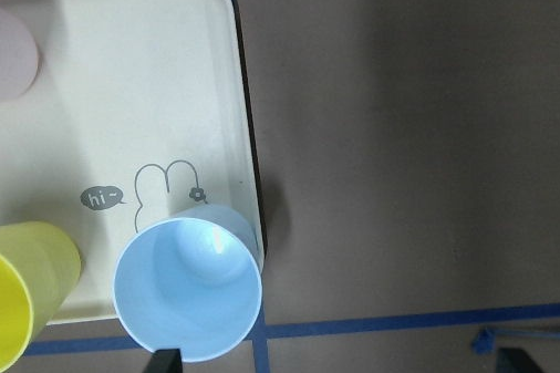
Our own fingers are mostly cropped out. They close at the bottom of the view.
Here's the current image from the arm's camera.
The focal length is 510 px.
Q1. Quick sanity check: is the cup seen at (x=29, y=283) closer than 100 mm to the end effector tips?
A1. no

